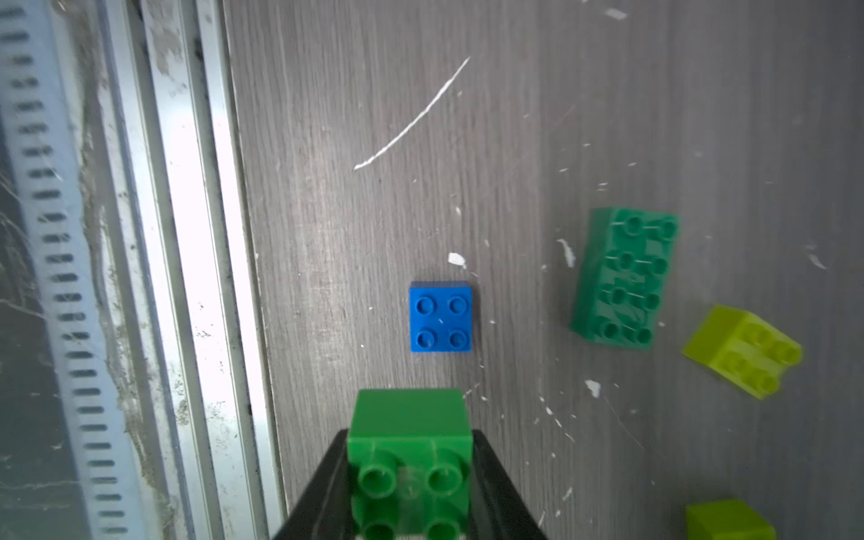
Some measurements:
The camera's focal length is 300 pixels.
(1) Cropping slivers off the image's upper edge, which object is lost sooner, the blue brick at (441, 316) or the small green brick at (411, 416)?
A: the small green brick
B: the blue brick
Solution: B
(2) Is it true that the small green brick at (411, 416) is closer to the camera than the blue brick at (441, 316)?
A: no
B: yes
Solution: B
